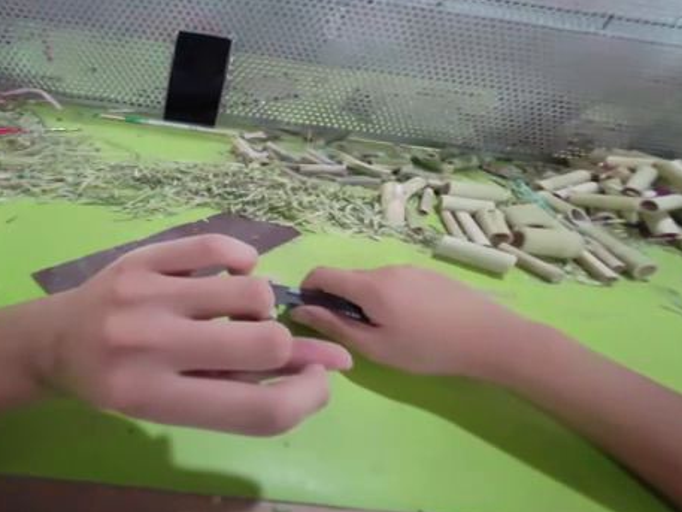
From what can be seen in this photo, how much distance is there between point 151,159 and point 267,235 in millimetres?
204

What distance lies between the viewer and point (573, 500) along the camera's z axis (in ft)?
0.97

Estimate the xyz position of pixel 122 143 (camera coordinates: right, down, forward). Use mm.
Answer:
(-269, -182, 530)

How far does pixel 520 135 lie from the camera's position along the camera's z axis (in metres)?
0.84

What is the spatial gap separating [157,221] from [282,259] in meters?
0.12

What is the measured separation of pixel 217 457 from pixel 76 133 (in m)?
0.51

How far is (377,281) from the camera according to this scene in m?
0.32

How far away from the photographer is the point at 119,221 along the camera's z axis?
1.305 ft

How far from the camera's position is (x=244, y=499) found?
0.25m

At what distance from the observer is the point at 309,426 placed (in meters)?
0.29

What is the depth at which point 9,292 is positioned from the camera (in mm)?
297

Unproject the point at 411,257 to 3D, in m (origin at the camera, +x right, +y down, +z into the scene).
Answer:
(0.063, 0.000, 0.471)

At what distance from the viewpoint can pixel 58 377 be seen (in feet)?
0.62

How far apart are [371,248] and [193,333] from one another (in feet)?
1.04

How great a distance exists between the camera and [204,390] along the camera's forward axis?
0.15 metres

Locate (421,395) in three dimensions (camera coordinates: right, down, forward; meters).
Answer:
(0.044, 0.108, 0.324)
